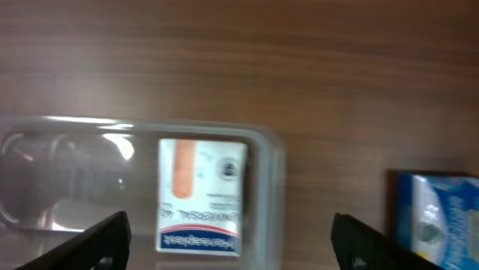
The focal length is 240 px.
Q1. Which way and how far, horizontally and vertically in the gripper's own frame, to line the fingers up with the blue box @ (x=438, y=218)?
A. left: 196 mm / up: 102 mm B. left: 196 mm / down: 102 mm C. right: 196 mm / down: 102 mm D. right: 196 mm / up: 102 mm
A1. C

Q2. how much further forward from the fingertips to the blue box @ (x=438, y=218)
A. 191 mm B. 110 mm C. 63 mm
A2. B

